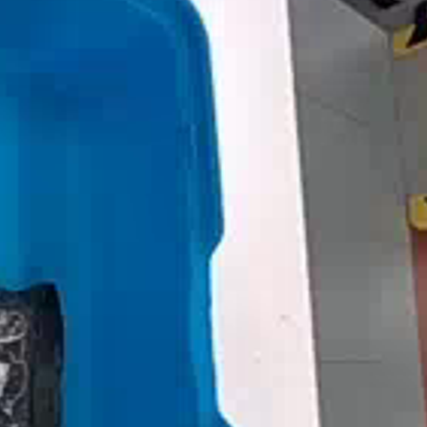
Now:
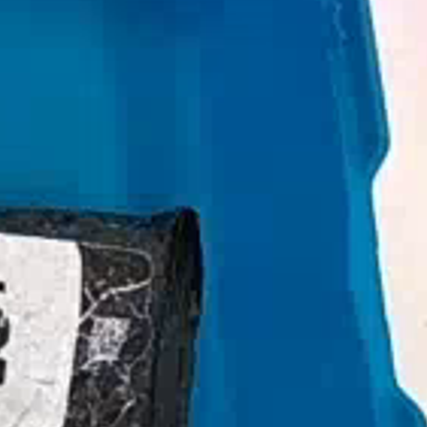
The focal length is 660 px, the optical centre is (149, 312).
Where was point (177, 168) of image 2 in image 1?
[64, 231]
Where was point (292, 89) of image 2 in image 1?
[156, 184]
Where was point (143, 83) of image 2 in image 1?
[42, 161]
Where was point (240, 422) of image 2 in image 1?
out of view
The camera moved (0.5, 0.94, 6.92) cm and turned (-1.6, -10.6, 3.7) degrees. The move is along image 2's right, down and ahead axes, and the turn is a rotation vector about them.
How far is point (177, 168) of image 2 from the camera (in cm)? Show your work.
Match in image 1: (64, 231)
Lens distortion: small
With the camera's turn undone = (64, 231) rotated by (1.6, 10.6, -3.7) degrees = (181, 215)
Disparity in y = 215 - 168 = 47 px
Pixels from centre = 215 - 312 = -97 px
Depth = (focal length * move down - pixels from centre * move ahead) / disparity = (660 * 0.94 - (-97) * 6.92) / 47 = (620.4 - (-671.24)) / 47 = 1291.64 / 47 = 27.5 cm
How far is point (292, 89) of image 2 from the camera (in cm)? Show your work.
Match in image 1: (156, 184)
Lens distortion: small
With the camera's turn undone = (156, 184) rotated by (1.6, 10.6, -3.7) degrees = (271, 158)
Disparity in y = 158 - 89 = 69 px
Pixels from centre = 158 - 312 = -154 px
Depth = (focal length * move down - pixels from centre * move ahead) / disparity = (660 * 0.94 - (-154) * 6.92) / 69 = (620.4 - (-1065.68)) / 69 = 1686.08 / 69 = 24.4 cm
